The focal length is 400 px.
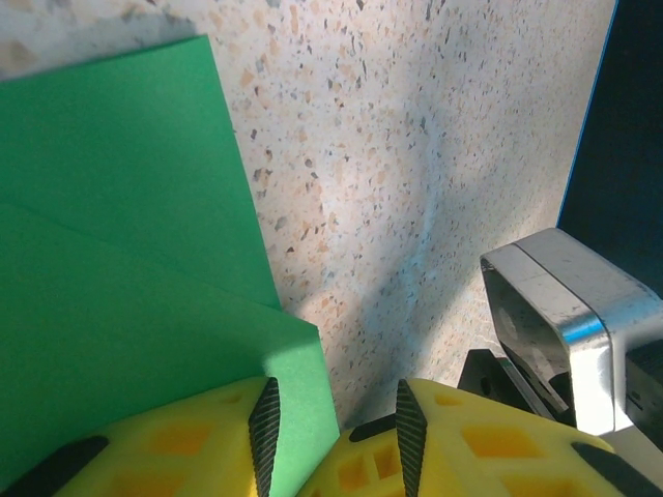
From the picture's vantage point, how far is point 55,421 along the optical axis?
5.9 centimetres

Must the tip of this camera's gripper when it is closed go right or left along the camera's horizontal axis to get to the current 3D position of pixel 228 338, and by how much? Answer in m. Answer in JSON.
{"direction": "left", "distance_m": 0.022}

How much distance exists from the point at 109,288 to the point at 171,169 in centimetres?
2.0

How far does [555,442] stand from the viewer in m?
0.061

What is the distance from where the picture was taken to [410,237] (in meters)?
0.148

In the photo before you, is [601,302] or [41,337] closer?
[41,337]

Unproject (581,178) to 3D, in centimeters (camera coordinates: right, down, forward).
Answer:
(33.1, -9.2, 52.8)

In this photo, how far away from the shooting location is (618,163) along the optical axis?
0.499 meters

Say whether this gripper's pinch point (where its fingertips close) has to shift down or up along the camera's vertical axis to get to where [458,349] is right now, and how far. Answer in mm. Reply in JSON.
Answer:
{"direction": "down", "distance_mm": 31}

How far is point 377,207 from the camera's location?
4.81 inches

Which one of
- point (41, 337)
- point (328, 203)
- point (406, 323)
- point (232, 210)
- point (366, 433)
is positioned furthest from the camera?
point (406, 323)

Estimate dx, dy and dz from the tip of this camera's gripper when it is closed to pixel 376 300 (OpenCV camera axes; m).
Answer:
(0.014, -0.016, 0.046)

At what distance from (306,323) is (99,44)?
0.229 ft

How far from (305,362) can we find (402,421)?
0.091ft

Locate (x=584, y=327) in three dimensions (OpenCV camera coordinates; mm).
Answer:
(54, 17, 85)

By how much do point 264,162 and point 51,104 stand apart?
0.038 metres

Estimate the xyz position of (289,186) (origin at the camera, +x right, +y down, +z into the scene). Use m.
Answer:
(-0.009, -0.013, 0.088)

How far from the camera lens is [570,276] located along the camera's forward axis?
9.7cm

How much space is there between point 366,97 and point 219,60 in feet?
0.150

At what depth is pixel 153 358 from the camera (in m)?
0.069

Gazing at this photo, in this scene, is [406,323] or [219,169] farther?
[406,323]

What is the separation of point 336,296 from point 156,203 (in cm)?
6.5

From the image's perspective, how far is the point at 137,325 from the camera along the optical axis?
0.065 meters

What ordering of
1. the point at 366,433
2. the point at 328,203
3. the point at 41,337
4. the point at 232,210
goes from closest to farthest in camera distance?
the point at 41,337 < the point at 232,210 < the point at 328,203 < the point at 366,433

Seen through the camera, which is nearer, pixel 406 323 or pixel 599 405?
pixel 599 405

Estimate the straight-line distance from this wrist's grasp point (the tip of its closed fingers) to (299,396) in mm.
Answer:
15

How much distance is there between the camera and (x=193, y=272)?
7.2 cm
